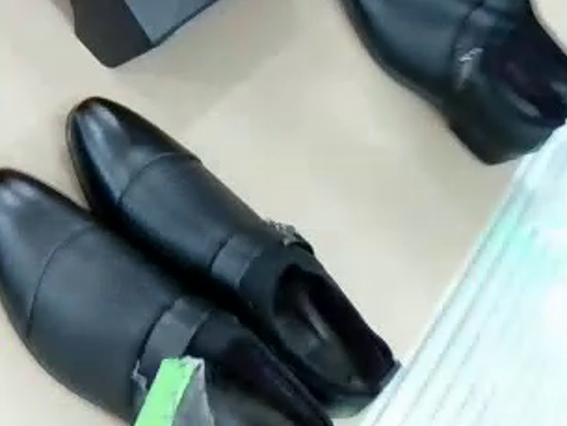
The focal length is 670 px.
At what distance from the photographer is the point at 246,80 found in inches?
20.91

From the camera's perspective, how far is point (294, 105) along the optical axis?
55.0 cm

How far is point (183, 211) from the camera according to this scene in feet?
1.352

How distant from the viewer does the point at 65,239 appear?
38.6 centimetres

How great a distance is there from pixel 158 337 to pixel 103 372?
1.69 inches

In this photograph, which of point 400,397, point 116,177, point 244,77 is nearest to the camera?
point 116,177

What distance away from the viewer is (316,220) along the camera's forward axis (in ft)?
1.742

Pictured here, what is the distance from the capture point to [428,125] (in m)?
0.623

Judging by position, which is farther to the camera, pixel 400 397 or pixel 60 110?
pixel 400 397

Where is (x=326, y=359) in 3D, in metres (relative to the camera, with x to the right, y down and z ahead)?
(0.024, 0.089, 0.401)

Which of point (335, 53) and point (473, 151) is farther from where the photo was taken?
point (473, 151)

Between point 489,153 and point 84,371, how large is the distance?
0.429m

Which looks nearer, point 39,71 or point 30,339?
point 30,339

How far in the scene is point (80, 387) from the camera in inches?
15.00

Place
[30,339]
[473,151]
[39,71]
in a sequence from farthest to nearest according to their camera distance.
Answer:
[473,151], [39,71], [30,339]

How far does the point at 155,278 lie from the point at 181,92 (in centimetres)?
17.0

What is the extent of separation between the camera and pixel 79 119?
1.370ft

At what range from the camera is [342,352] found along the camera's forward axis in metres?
0.412

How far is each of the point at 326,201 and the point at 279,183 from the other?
0.044 meters

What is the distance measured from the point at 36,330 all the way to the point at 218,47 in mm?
265

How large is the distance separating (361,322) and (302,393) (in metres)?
0.068

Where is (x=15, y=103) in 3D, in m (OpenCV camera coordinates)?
(-0.184, -0.072, 0.434)

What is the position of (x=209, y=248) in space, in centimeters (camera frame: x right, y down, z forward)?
(-4.4, 2.1, 39.7)
